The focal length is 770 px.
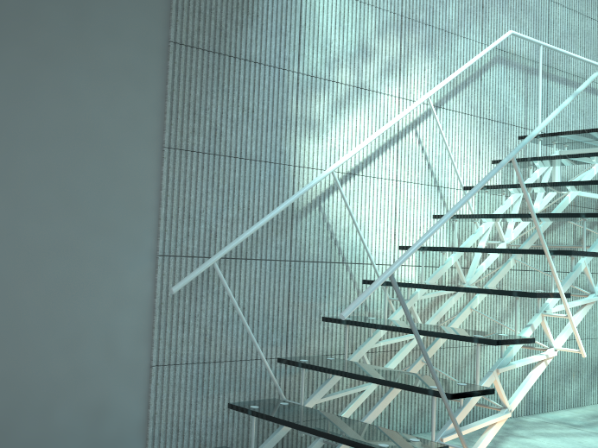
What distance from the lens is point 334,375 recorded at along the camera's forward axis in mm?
3106

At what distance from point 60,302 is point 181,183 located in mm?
637

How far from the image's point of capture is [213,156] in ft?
9.79

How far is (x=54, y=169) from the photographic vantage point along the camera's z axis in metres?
2.55

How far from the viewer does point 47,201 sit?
8.31 feet

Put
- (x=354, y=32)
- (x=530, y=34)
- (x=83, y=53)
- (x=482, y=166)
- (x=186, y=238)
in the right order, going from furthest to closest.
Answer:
(x=530, y=34) → (x=482, y=166) → (x=354, y=32) → (x=186, y=238) → (x=83, y=53)

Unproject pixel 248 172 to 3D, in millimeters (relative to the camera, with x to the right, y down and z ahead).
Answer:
(-205, -210, 3090)

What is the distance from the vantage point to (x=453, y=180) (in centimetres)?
399

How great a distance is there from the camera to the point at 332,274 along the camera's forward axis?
3404 millimetres

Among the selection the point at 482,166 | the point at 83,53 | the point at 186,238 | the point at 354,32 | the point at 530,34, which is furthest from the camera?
the point at 530,34

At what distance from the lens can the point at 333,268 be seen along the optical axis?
3407mm

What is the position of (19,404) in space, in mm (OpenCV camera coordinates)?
(-912, 589, 2469)

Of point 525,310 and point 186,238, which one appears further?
point 525,310

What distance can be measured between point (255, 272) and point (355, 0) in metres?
1.37

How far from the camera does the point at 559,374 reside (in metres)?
4.66

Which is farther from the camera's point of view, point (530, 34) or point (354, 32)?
point (530, 34)

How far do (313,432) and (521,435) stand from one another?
175 cm

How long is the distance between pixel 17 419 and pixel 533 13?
3.59 metres

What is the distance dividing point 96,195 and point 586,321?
3387mm

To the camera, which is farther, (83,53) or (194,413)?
(194,413)

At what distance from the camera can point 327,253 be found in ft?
11.1

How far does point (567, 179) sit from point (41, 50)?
132 inches

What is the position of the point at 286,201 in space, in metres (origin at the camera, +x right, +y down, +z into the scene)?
(-0.05, -0.09, 3.10)
